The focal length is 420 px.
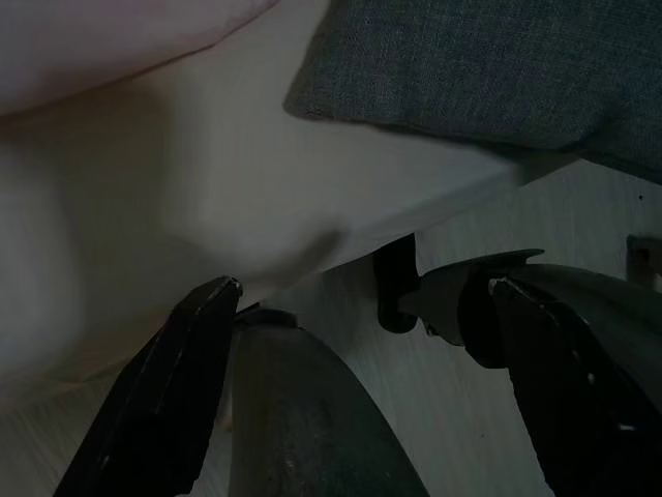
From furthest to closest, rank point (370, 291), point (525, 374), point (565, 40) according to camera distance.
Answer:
1. point (370, 291)
2. point (565, 40)
3. point (525, 374)

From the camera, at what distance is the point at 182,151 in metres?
0.178

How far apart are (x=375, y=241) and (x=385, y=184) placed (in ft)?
0.110

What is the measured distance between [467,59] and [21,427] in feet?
2.088

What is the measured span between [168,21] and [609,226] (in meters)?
0.944

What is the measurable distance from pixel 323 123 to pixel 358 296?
0.517 metres

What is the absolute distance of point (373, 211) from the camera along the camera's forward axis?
21.1 centimetres

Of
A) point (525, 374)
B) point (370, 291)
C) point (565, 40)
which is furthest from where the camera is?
point (370, 291)

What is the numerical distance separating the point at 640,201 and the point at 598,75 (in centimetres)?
89.0

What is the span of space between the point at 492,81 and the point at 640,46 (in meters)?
0.055

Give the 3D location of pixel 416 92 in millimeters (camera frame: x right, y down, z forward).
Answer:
(35, -66, 179)

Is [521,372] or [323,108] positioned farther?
[323,108]

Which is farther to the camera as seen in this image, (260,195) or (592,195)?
(592,195)

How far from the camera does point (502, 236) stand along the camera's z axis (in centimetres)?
76.2

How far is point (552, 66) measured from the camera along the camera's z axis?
17.0 cm

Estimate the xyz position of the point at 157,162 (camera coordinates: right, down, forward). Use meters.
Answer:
(-0.074, -0.035, 0.176)

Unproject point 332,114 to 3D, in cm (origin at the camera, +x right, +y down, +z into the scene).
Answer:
(-0.1, -5.8, 18.4)

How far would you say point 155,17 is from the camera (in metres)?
0.145

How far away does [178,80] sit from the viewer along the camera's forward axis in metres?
0.176

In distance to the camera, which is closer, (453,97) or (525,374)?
(525,374)

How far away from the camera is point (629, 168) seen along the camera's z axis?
19.9 cm

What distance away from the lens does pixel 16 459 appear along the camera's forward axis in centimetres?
52.2

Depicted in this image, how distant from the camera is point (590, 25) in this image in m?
0.164
